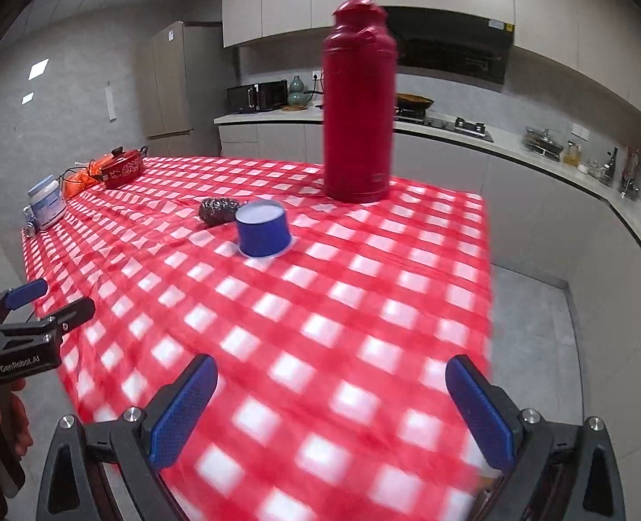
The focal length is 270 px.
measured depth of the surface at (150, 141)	88.1 in.
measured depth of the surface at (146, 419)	2.4 in.
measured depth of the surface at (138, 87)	74.4 in.
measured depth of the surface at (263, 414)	7.8 in.
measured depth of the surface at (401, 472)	5.9 in.
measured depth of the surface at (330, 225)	16.5 in.
